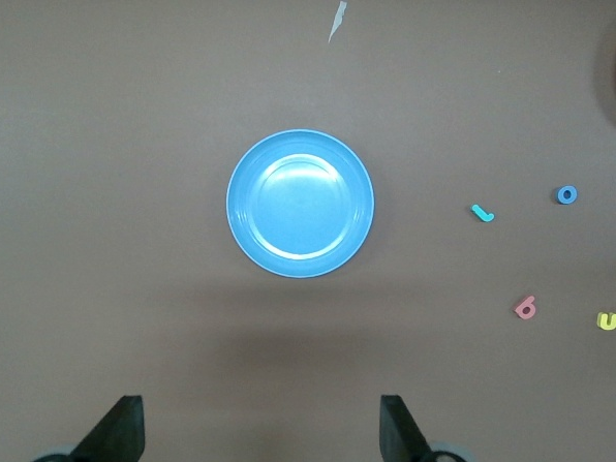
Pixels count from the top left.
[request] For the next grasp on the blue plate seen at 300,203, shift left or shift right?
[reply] Right, that's it.
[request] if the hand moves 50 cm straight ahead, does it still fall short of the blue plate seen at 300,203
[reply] No.
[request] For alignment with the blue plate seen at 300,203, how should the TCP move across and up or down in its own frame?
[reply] You'd move 2.6 cm to the right and 9.6 cm up.
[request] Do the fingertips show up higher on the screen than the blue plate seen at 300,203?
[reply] No.
